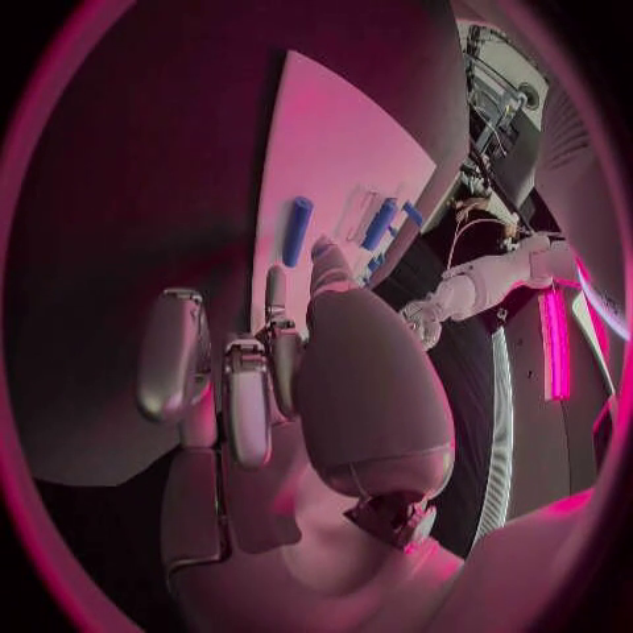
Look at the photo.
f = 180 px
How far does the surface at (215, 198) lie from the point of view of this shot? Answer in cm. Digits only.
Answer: 8.8
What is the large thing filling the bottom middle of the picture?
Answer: A robot hand
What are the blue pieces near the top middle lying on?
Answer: The blue pieces are lying on a flat, pale board.
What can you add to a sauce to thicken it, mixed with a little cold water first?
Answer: Cornstarch
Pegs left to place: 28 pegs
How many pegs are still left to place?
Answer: 28 pegs
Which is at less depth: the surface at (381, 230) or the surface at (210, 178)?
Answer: surface at (210, 178)
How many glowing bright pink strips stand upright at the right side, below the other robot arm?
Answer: There is one glowing pink strip there.
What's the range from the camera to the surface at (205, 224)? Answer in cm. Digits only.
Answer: 9.5
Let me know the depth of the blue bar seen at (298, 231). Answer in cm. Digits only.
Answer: 13.2
